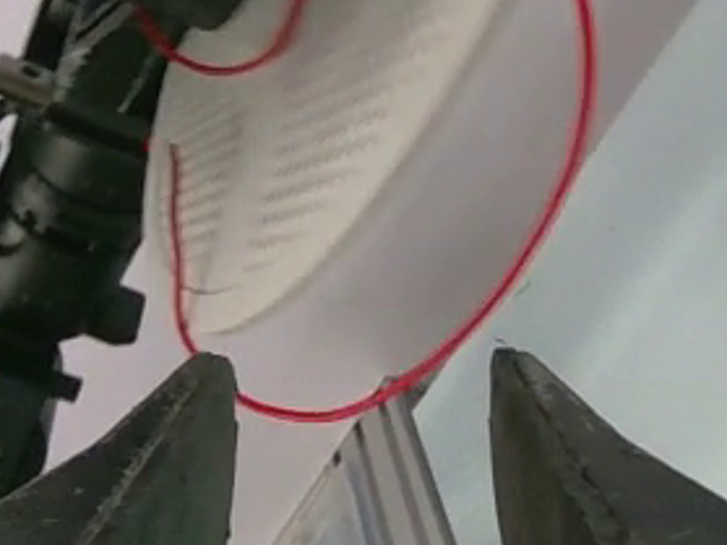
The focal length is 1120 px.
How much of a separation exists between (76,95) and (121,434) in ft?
0.78

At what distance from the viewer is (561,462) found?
0.337ft

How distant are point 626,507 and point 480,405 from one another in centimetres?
60.4

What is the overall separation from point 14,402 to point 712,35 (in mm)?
442

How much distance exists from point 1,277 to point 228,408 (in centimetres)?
29.0

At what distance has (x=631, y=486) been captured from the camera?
3.79 inches

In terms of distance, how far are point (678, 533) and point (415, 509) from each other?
24.49 inches

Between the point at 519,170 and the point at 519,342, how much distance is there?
14.2 centimetres

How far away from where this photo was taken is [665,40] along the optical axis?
2.258 ft

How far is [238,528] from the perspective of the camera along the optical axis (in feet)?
2.84

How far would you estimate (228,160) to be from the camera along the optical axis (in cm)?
23.1

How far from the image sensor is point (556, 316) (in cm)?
65.5

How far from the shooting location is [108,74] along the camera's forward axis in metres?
0.33

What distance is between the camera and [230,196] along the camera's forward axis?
22.3 cm

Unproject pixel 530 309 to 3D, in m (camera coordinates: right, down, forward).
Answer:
(0.102, 0.022, 0.688)

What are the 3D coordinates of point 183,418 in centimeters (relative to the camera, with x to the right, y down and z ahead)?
(-1.8, 1.5, 11.4)

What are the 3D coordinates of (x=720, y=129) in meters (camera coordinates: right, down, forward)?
(0.189, -0.076, 0.591)

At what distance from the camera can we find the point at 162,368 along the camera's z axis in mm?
797
